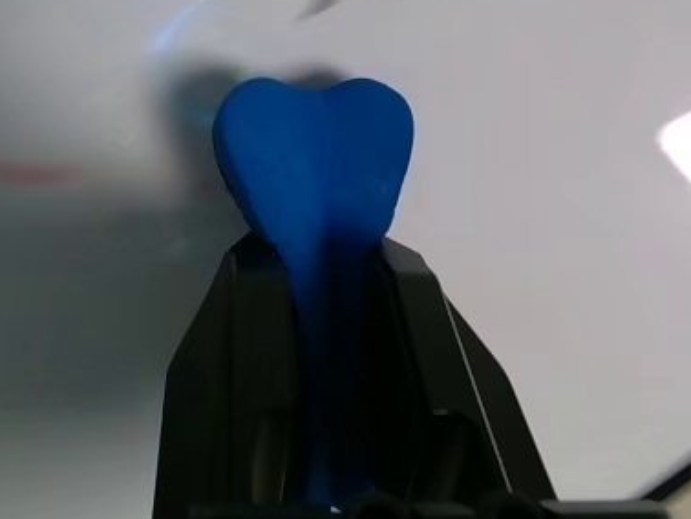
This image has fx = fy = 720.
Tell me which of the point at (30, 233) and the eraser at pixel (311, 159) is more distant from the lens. The point at (30, 233).
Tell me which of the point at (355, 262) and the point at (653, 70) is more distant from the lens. The point at (653, 70).
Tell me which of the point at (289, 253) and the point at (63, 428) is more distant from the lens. The point at (63, 428).
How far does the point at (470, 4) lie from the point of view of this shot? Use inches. 6.1 inches.
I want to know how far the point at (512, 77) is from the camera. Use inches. 6.3 inches.
